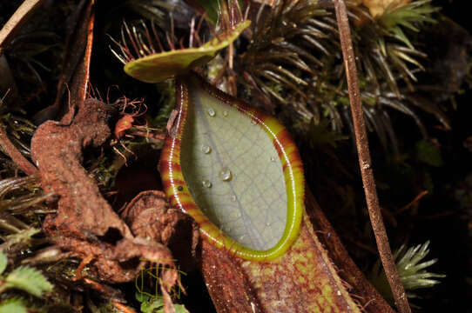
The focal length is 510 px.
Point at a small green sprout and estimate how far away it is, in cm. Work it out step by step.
Pixel: (407, 271)
Opposite edges: (374, 285), (436, 259)
Apparent span = √((436 - 374)² + (285 - 259)²) = 67 px
True span ≈ 1.6 cm
Depth = focal length · true span / apparent span = 510 · 1.6 / 67 = 12.2 cm
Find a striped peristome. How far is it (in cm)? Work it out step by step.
Pixel: (243, 176)
Opposite edges: (178, 79), (279, 255)
Apparent span = √((279 - 178)² + (255 - 79)²) = 203 px
True span ≈ 4.1 cm
Depth = focal length · true span / apparent span = 510 · 4.1 / 203 = 10.3 cm
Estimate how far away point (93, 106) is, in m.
0.09
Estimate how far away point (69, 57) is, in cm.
11.0
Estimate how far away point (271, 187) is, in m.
0.10
